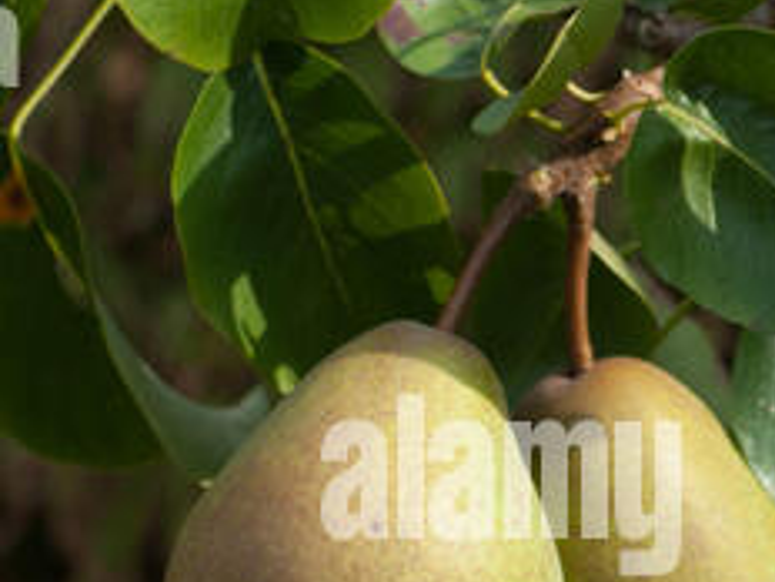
For the green leaf at 302,212, the width is 4.6 cm.
The real-world width of the pear stem at 579,275 is close to 0.4 cm.
The vector from the pear stem at 579,275 to the green leaf at 302,212 has a length of 5.2 cm.
The overall length of the pear stem at 579,275 works out to 3.5 cm.
In camera coordinates, the green leaf at 302,212 has a depth of 61.8 cm.
